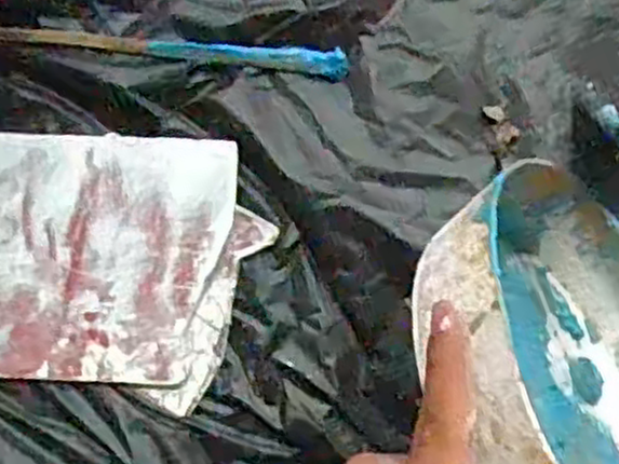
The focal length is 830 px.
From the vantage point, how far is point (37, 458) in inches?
16.67

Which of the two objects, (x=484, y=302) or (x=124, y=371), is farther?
(x=124, y=371)

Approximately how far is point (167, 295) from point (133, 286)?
0.75 inches

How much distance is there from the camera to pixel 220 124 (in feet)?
1.46

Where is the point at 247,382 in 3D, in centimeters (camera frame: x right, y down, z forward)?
(-3.2, 7.7, 42.9)

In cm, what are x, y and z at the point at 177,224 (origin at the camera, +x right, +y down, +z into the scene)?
(-6.9, -0.4, 43.7)

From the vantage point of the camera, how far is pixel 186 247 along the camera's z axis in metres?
0.44

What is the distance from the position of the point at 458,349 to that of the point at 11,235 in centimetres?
27.5

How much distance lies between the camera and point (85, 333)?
0.43m

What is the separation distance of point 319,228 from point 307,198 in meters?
0.02

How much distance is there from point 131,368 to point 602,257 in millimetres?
246

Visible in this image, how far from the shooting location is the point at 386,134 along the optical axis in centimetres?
44.7

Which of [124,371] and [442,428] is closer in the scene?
[442,428]

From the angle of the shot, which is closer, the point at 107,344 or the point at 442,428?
the point at 442,428

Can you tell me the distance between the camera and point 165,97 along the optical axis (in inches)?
17.79

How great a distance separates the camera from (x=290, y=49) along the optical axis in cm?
45.7

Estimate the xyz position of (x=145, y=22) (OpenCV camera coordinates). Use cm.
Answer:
(-9.1, -11.7, 46.4)

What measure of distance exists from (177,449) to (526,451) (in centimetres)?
21.6

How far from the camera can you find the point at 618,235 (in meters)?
0.42

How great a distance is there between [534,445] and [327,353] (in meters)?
0.18

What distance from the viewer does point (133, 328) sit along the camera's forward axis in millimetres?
433
